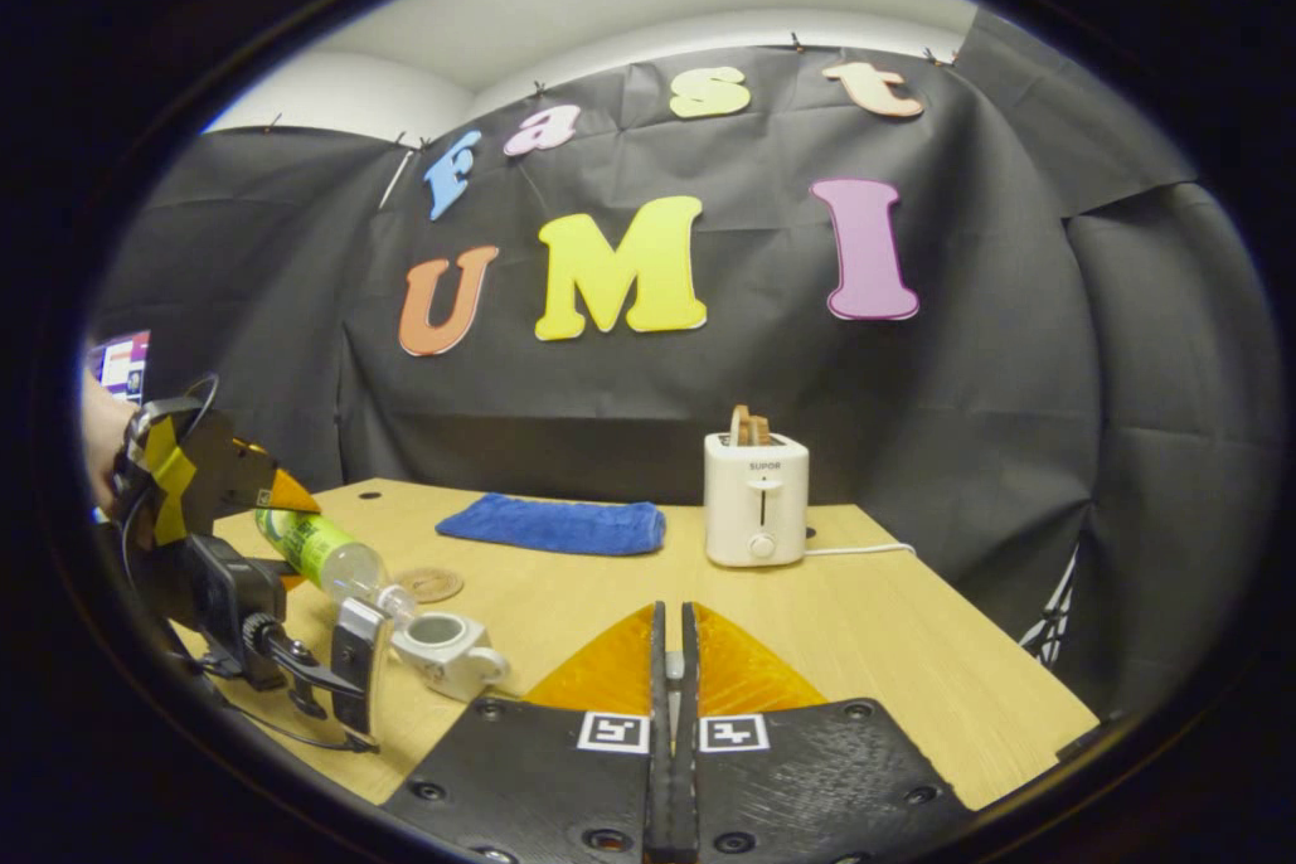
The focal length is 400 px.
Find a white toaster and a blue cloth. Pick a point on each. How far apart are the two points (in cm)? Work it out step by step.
White toaster: at (757, 474), depth ~ 45.0 cm
Blue cloth: at (533, 524), depth ~ 57.6 cm
Gap across the image ~ 33.5 cm
Depth gap = 57.6 - 45.0 = 12.6 cm
Distance = sqrt(gap across the image**2 + depth gap**2) = sqrt(33.5**2 + 12.6**2) = 35.8 cm
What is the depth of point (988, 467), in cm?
54.1
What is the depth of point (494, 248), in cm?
79.8
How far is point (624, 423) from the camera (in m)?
0.719
